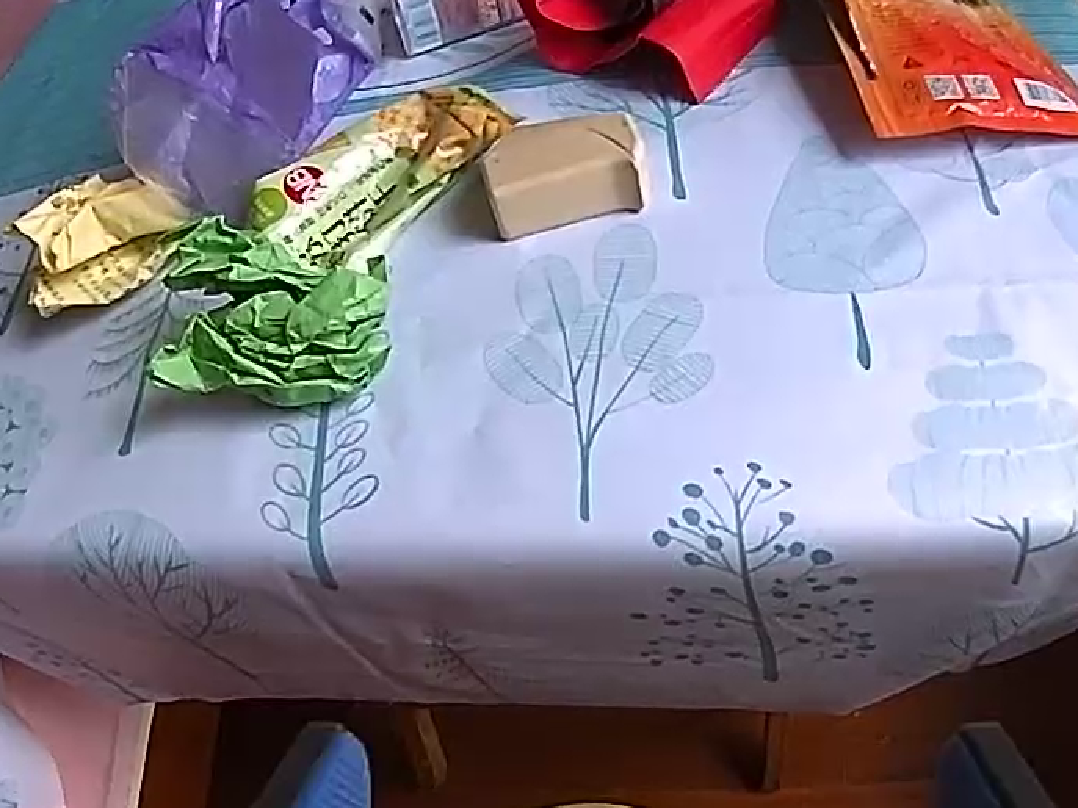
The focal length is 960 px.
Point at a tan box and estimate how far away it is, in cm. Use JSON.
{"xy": [561, 169], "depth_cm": 33.1}
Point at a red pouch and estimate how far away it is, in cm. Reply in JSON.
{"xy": [654, 8], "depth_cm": 37.5}
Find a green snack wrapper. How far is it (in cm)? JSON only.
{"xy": [373, 169], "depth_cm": 35.5}
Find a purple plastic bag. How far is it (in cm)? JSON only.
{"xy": [242, 63], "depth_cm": 32.5}
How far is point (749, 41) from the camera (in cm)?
39.7
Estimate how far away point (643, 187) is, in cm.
34.4
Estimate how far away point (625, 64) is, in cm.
40.1
